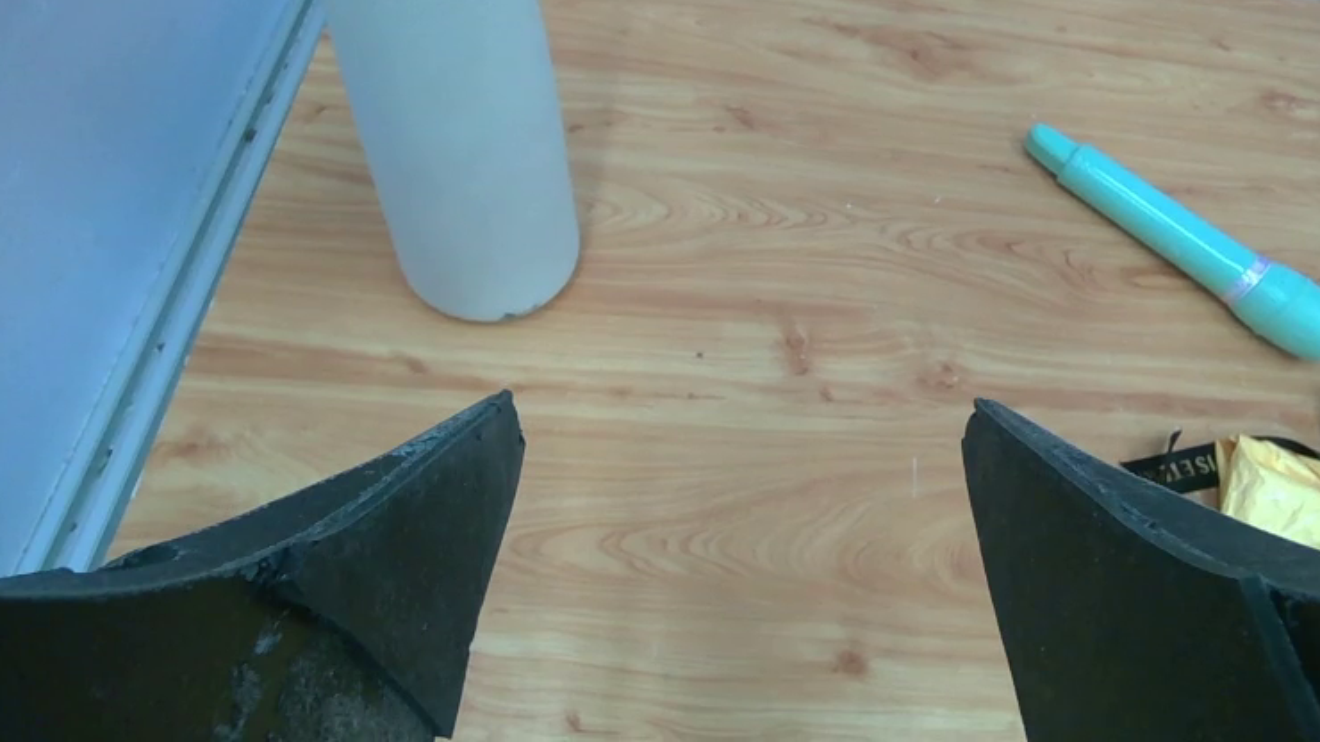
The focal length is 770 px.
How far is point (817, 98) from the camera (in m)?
0.555
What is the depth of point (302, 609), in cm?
7.5
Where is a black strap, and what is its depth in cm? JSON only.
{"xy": [1183, 469], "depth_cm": 44.4}
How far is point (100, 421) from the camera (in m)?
0.396
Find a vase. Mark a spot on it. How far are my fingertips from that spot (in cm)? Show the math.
Where the fingertips would meet: at (741, 412), depth ≈ 14.9 cm
Vase: at (437, 29), depth ≈ 26.8 cm
Ahead = object depth - fingertip depth = 26.8 - 14.9 = 11.9 cm
Right of the fingertips ≈ -10.7 cm
Down from the fingertips ≈ -11.9 cm
Total distance = √(ahead² + right² + down²) = √(11.9² + (-10.7)² + (-11.9)²) = 19.9 cm
